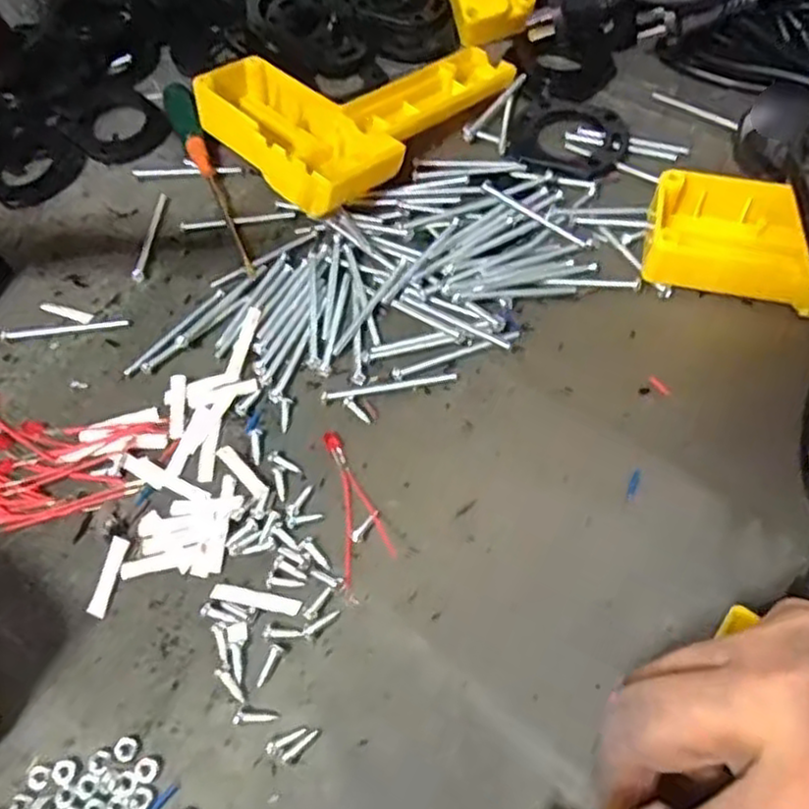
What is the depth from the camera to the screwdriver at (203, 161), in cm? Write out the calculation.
Edge pixels: (172, 83), (249, 275)
Actual span across the line of sight ≈ 10.4 cm
Apparent span = √((249 − 172)² + (275 − 83)²) = 207 px
Focal length ≈ 720 px
Distance = focal length × actual span / apparent span = 720 × 10.4 / 207 = 36.2 cm
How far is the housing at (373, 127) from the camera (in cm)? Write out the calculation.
Edge pixels: (192, 89), (515, 76)
Actual span across the line of sight ≈ 16.8 cm
Apparent span = √((515 − 192)² + (89 − 76)²) = 323 px
Distance = focal length × actual span / apparent span = 720 × 16.8 / 323 = 37.4 cm
